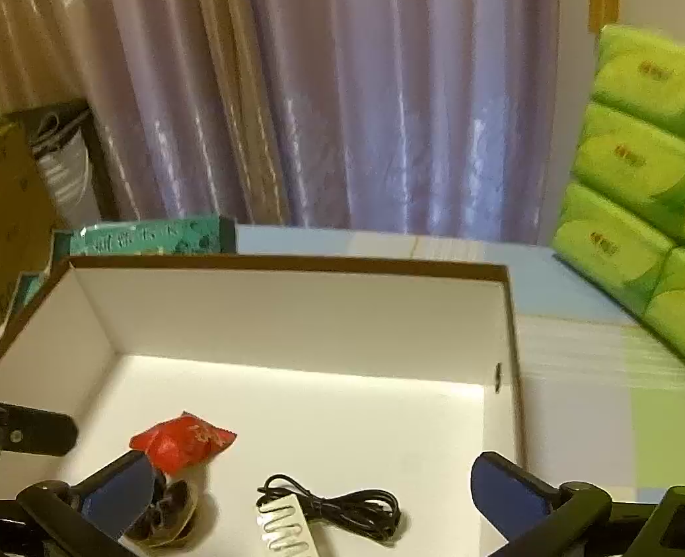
Please identify which of the spot at pixel (x=396, y=135) and the spot at pixel (x=658, y=435) is nearest the camera. Use a full sentence.
The spot at pixel (x=396, y=135) and the spot at pixel (x=658, y=435) differ in depth, and the closer of them is the spot at pixel (x=658, y=435).
By how much does the camera's distance to the spot at pixel (x=79, y=203) exceed its distance to the spot at pixel (x=236, y=306)? Round it. Use a full sentence.
The spot at pixel (x=79, y=203) sits deeper in the scene than the spot at pixel (x=236, y=306), by 101 centimetres.
Does the spot at pixel (x=204, y=332) sit beyond the 80 centimetres mark from the camera?
No
Is the spot at pixel (x=321, y=132) nearer than 70 centimetres to the camera or not?
No
Camera distance of the spot at pixel (x=202, y=459)? Round it. Use a full sentence.
In this image, the depth of the spot at pixel (x=202, y=459) is roughly 33 centimetres.
Compute the norm of the vector from the spot at pixel (x=202, y=459) to the spot at pixel (x=204, y=332). Round it. Use a full sentence.
The Euclidean distance from the spot at pixel (x=202, y=459) to the spot at pixel (x=204, y=332) measures 11 centimetres.
How far does the spot at pixel (x=321, y=132) sit from the spot at pixel (x=658, y=435)? Round it. Use a full sentence.
A straight line from the spot at pixel (x=658, y=435) to the spot at pixel (x=321, y=132) would be 124 centimetres long.
